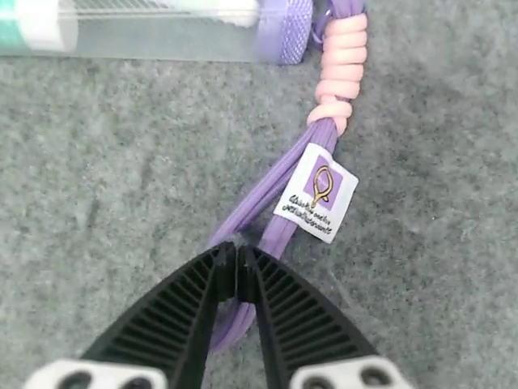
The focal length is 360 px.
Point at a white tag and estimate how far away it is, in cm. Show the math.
Pixel: (317, 194)
Edges: (302, 228), (335, 162)
Span in the image = √((335 - 302)² + (228 - 162)²) = 74 px
Physical span ≈ 2.9 cm
Depth = focal length · physical span / span in the image = 360 · 2.9 / 74 = 14.1 cm
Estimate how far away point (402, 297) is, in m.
0.143
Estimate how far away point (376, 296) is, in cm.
14.2
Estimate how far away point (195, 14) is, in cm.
14.1
